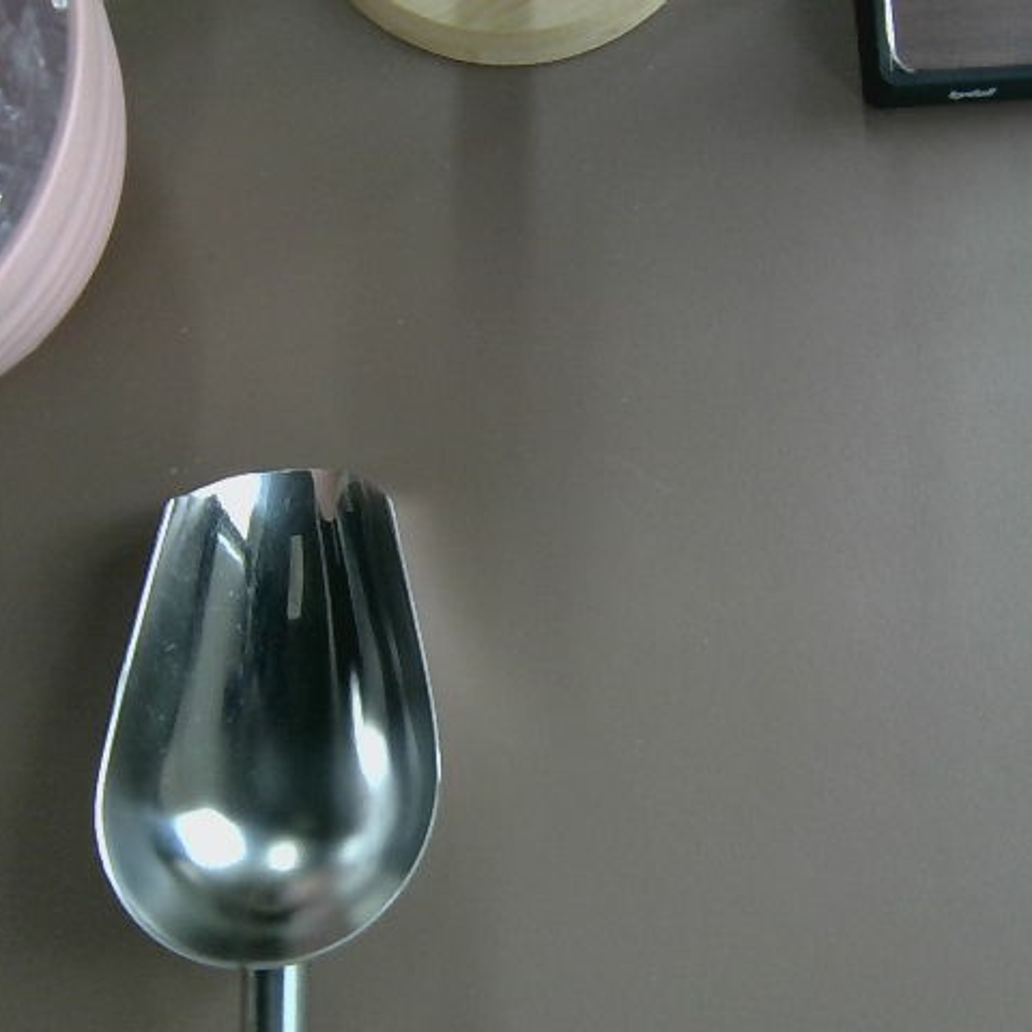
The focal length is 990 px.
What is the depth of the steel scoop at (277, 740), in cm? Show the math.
Physical span ≈ 14.4 cm
Edges: (228, 965), (337, 474)
Span in pixels = √((337 - 228)² + (965 - 474)²) = 503 px
Distance = focal length × physical span / span in pixels = 990 × 14.4 / 503 = 28.3 cm
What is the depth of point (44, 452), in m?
0.324
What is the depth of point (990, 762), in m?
0.326
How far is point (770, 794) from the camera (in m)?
0.323
